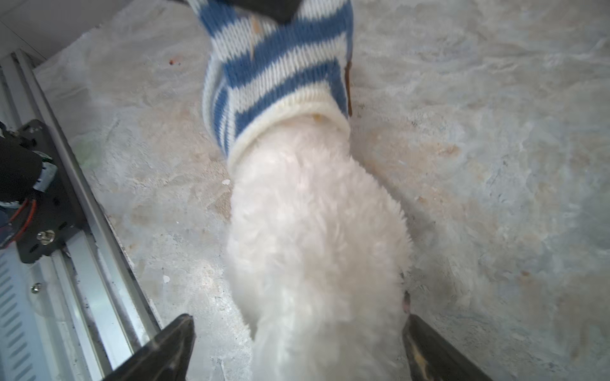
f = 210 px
(1) Is the gripper going to be short of the blue-and-white striped shirt located at [277, 75] even after moving 40 mm in the direction it points?
Solution: Yes
(2) The blue-and-white striped shirt located at [277, 75] relative to the end effector axis, up/down, as seen from the wrist camera in mm? Just the number. Positive means up.
Solution: 94
(3) How far must the arm move sideways so the gripper is aligned with the blue-and-white striped shirt located at [277, 75] in mm? Just the number. Use signs: + is right.
Solution: -7
